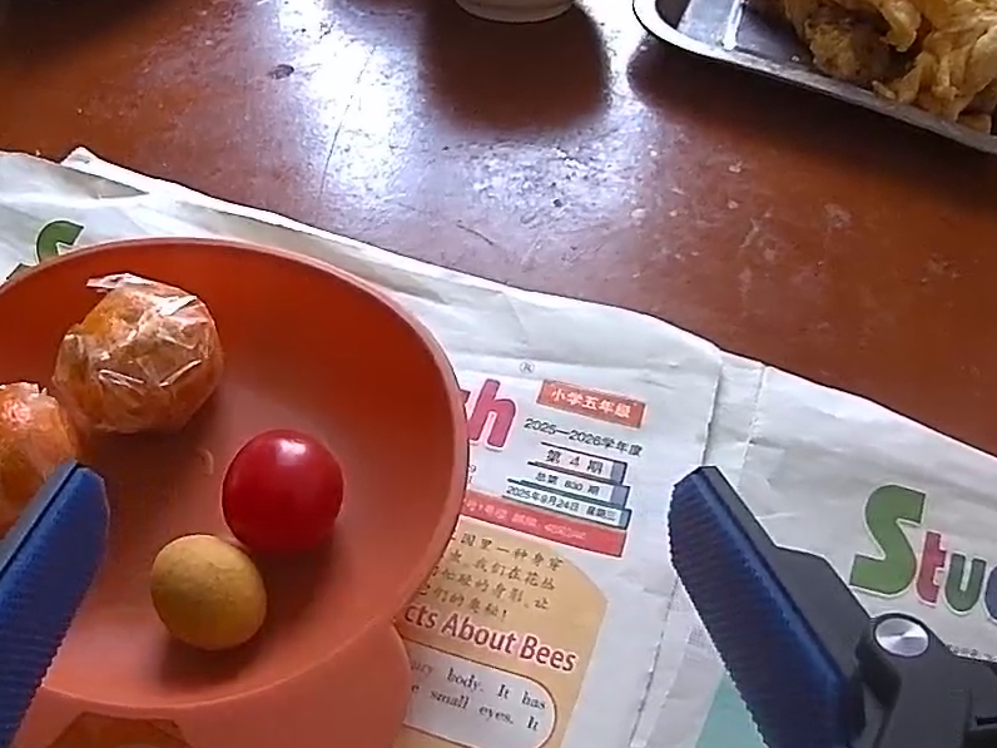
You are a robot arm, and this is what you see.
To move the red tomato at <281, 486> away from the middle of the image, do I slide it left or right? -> left
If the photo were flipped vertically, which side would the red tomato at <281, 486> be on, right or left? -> left
